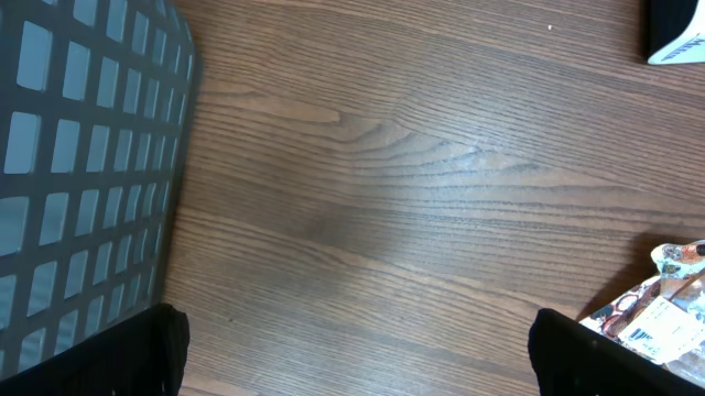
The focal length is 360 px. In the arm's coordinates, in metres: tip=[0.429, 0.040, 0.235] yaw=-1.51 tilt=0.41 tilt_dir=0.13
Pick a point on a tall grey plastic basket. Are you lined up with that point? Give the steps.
Tall grey plastic basket: at (101, 62)
Spot straight below the gripper: (360, 222)
Gap right in the picture ≈ -0.139 m
Gap up in the picture ≈ 0.102 m
Picture right, in the arm's axes = (cos(yaw), sin(yaw)) = (cos(-1.51), sin(-1.51)) = (0.061, -0.998)
Picture up, in the arm's axes = (-sin(yaw), cos(yaw)) = (0.998, 0.061)
Move = gap right * picture right + gap up * picture up = -0.139 * (0.061, -0.998) + 0.102 * (0.998, 0.061) = (0.093, 0.145) m
Goal = tip + move = (0.429, 0.040) + (0.093, 0.145) = (0.522, 0.185) m
Distance to move = sqrt(0.093^2 + 0.145^2) = 0.172 m
Lined up (within 0.02 m)? 0.172 >= 0.02, so no
